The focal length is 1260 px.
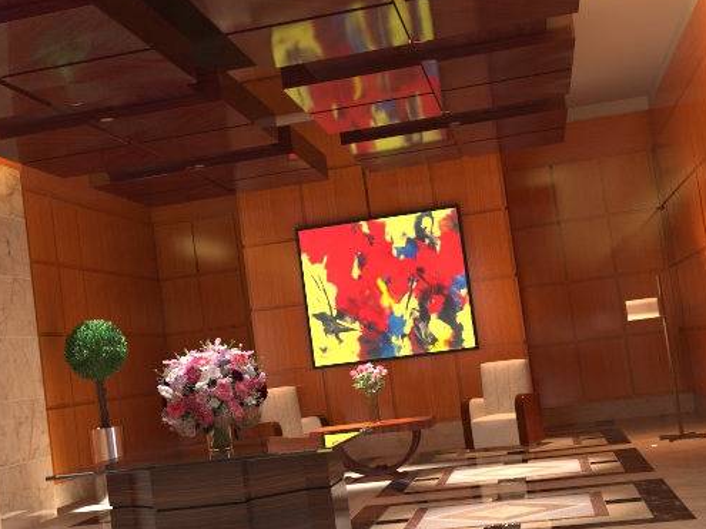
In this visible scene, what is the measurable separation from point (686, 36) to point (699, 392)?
4854 millimetres

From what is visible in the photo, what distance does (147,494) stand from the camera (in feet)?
23.2

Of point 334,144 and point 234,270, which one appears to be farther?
point 234,270

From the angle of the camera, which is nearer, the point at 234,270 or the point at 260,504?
the point at 260,504

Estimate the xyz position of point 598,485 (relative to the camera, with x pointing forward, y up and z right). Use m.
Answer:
(9.94, -1.69, 1.86)

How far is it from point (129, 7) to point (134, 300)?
9.59 metres

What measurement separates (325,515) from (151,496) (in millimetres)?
981

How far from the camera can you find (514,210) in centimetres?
1738

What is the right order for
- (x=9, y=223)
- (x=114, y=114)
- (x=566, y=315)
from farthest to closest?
(x=566, y=315), (x=9, y=223), (x=114, y=114)

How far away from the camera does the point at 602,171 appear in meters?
17.3

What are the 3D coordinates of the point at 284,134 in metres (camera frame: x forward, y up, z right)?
(12.58, 1.29, -0.68)

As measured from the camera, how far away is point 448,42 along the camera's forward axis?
931 centimetres

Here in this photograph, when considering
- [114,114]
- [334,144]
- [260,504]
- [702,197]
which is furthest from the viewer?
[334,144]

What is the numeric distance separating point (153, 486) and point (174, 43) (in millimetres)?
3201

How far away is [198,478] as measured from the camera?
6.78 meters

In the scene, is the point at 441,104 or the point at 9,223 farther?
the point at 9,223

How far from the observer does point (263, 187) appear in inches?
574

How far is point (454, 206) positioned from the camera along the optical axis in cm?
1524

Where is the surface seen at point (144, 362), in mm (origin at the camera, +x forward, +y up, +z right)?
(16826, -1326, -2799)

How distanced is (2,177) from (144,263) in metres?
5.45

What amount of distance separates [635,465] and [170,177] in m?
5.35

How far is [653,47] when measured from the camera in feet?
47.1

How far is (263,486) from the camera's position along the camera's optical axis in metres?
6.93
